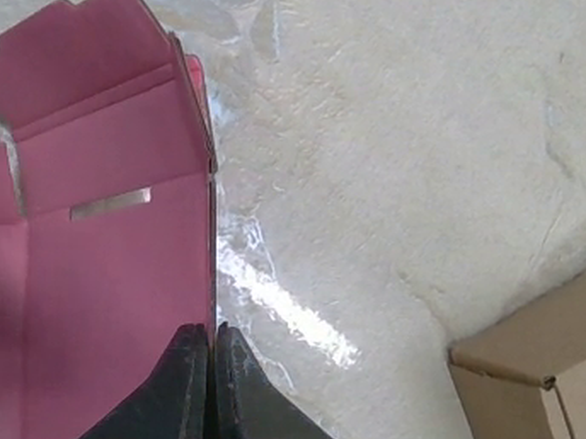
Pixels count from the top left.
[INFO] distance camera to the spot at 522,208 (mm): 268
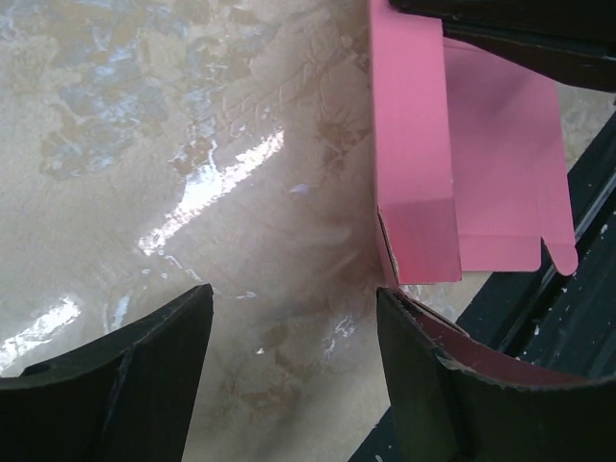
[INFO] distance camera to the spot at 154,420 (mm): 93
